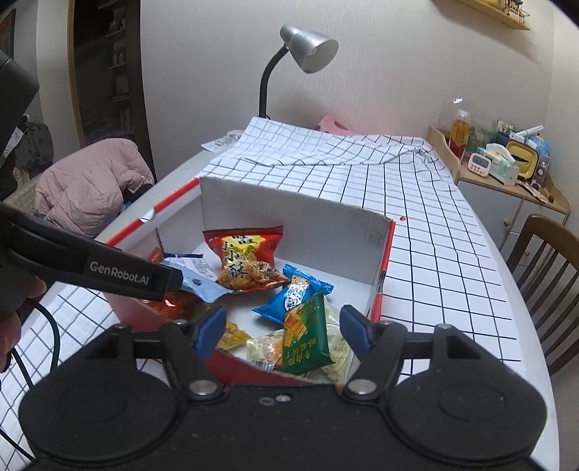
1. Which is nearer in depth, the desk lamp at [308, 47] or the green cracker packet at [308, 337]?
the green cracker packet
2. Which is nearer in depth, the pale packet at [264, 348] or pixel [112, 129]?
the pale packet at [264, 348]
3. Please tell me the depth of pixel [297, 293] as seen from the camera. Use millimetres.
300mm
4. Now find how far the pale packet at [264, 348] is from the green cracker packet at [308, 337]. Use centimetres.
5.0cm
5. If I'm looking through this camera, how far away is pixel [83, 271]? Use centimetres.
8.6cm
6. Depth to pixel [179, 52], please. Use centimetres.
86.9cm
